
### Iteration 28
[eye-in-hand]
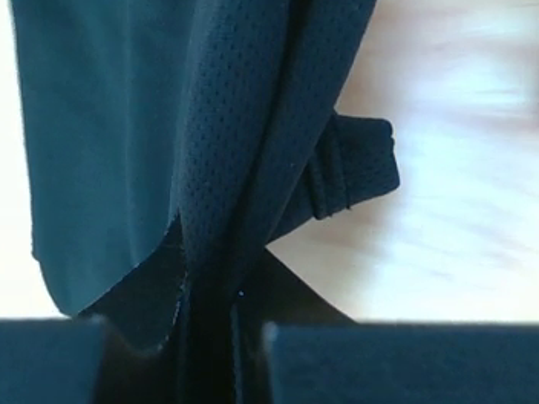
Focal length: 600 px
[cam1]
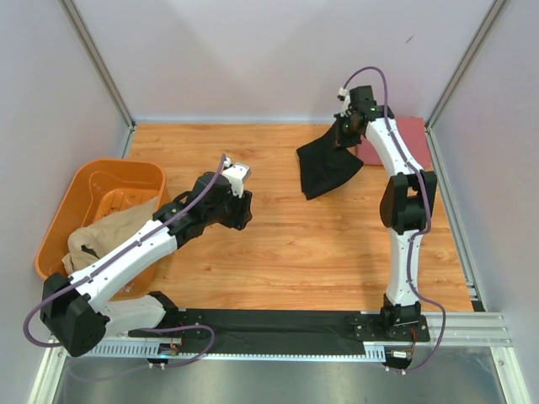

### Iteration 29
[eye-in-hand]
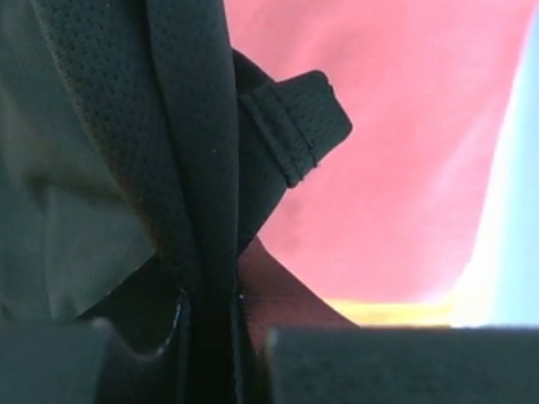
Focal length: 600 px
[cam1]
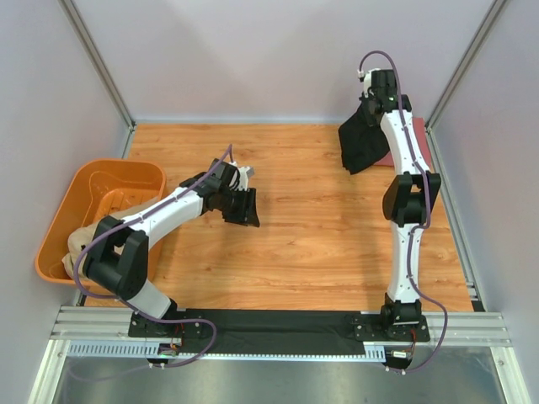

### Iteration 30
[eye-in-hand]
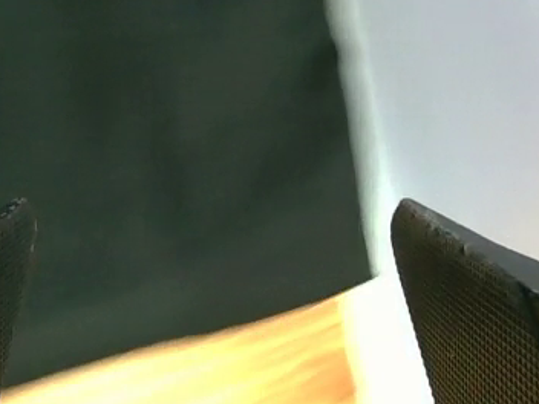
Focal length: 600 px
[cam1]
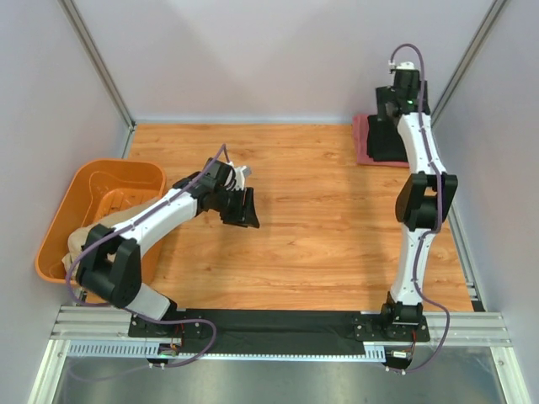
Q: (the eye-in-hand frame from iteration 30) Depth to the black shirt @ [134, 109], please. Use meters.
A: 0.294 m
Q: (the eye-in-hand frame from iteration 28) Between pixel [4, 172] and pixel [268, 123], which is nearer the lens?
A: pixel [268, 123]
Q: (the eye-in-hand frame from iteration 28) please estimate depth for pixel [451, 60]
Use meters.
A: 0.235 m
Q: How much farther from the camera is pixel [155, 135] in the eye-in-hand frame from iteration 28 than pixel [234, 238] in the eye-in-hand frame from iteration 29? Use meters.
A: 0.142 m
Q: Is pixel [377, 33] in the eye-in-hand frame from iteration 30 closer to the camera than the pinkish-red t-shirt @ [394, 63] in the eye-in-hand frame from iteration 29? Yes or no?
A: no
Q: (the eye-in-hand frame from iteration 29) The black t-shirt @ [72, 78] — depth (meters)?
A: 0.085 m
